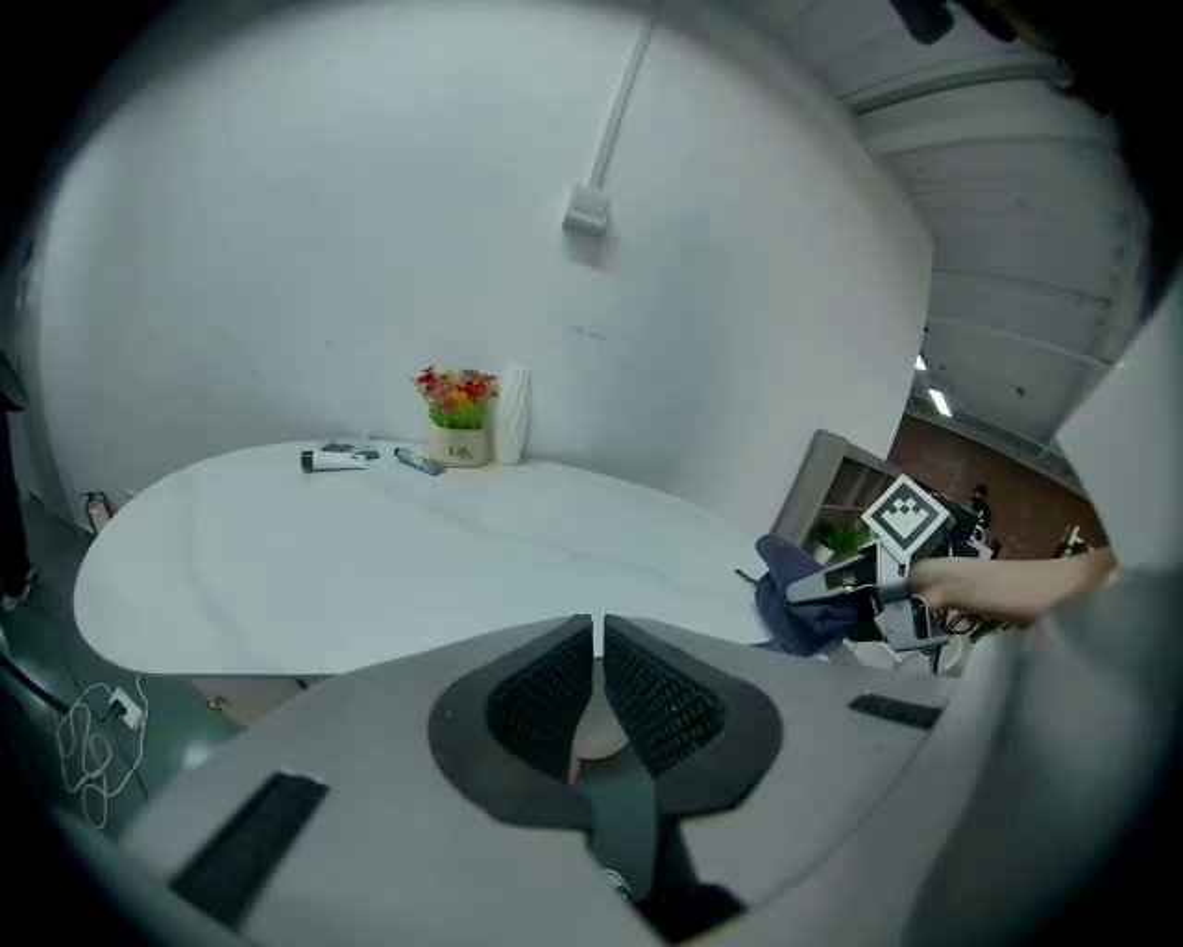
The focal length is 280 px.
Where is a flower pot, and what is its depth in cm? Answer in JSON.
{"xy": [450, 444], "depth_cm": 51.2}
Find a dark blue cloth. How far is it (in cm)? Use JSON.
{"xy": [803, 629], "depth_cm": 25.4}
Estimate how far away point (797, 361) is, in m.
0.78
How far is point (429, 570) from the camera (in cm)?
28.8
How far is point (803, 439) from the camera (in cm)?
92.2
